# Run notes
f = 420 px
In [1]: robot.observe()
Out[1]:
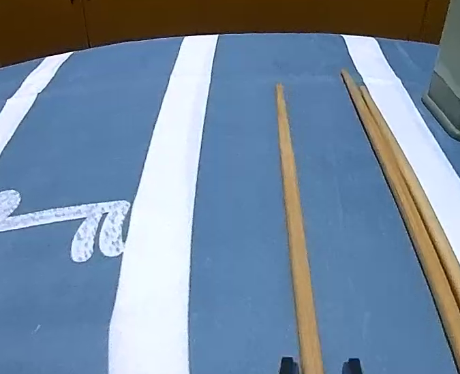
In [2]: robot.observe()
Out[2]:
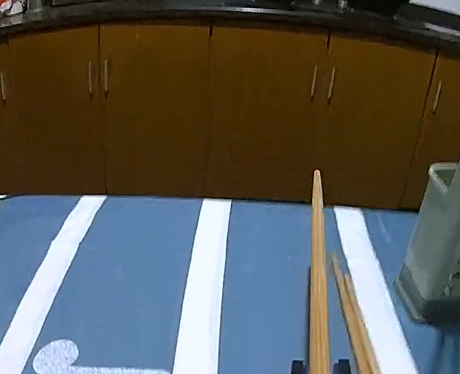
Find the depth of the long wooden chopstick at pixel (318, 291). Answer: approximately 151 millimetres
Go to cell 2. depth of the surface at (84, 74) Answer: approximately 1416 millimetres
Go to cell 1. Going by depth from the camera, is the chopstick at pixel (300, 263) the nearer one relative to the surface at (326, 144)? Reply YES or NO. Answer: YES
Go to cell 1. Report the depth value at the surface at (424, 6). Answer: approximately 1263 millimetres
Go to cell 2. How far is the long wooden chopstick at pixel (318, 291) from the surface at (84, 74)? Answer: approximately 1457 millimetres
